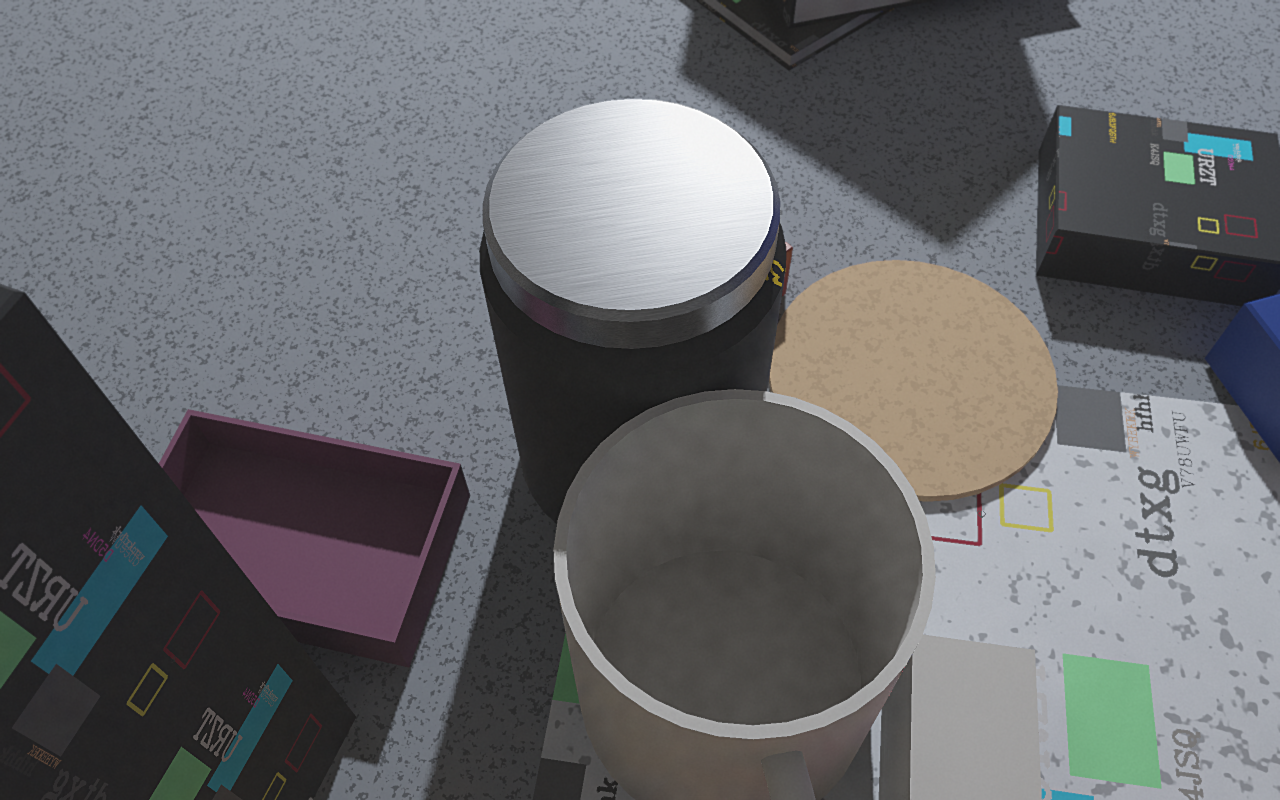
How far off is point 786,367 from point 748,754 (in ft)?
0.599

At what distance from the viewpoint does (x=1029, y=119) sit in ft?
1.565

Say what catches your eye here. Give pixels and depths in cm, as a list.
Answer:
- box (1159, 206): 41.2 cm
- jar (625, 274): 26.4 cm

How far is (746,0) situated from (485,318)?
20.9 cm

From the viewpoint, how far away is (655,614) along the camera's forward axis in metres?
0.350

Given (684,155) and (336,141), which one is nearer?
(684,155)

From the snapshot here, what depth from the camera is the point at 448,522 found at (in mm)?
360

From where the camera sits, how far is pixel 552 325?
0.883 ft

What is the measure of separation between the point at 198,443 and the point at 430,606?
10.3cm

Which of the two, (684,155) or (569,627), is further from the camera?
(684,155)

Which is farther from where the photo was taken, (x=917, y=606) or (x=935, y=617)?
(x=935, y=617)

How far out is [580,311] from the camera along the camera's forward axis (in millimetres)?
260

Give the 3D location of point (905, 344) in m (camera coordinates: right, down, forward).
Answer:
(0.099, -0.021, 0.406)

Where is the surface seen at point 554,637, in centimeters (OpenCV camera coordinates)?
(-2.8, 7.7, 35.1)

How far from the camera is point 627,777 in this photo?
30.6 centimetres

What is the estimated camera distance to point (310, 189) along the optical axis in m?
0.460

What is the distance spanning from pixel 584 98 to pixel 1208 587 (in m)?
0.317

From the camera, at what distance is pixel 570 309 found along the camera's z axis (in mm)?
261
